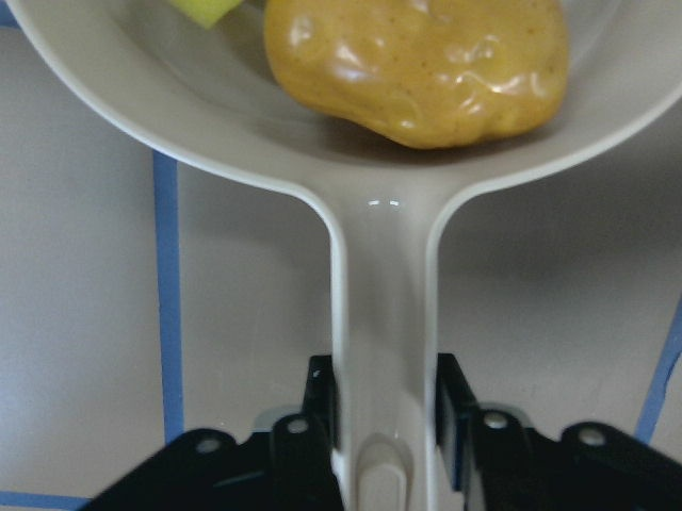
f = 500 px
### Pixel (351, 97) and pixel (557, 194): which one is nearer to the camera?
pixel (351, 97)

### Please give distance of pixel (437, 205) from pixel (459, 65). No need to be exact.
4 cm

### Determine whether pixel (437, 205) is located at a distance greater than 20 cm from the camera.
no

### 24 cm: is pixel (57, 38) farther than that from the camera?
no

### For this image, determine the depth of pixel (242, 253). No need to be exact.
22 cm

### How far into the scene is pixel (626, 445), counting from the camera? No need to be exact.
10 cm

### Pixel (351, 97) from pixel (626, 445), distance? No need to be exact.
11 cm

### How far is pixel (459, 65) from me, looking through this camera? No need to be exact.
14 cm

